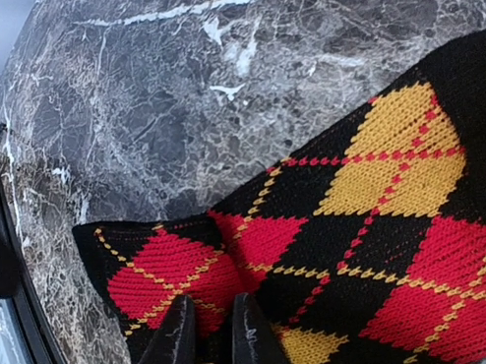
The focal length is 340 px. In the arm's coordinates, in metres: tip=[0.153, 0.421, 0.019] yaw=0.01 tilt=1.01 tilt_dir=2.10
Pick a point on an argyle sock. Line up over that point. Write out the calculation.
Argyle sock: at (381, 246)
Going straight down, the gripper lands at: (214, 309)
Offset right in the picture ≈ 0.049 m
Offset up in the picture ≈ 0.016 m
Picture right, in the arm's axes = (cos(yaw), sin(yaw)) = (cos(0.01), sin(0.01)) = (1.000, 0.010)
Picture up, in the arm's axes = (-sin(yaw), cos(yaw)) = (-0.010, 1.000)
Move = offset right · picture right + offset up · picture up = 0.049 · (1.000, 0.010) + 0.016 · (-0.010, 1.000) = (0.049, 0.016) m
Target = tip + move = (0.153, 0.421) + (0.049, 0.016) = (0.202, 0.437) m
Length of the move = √(0.049² + 0.016²) = 0.052 m
Lined up already (within 0.02 m)? 0.052 ≥ 0.02, so no
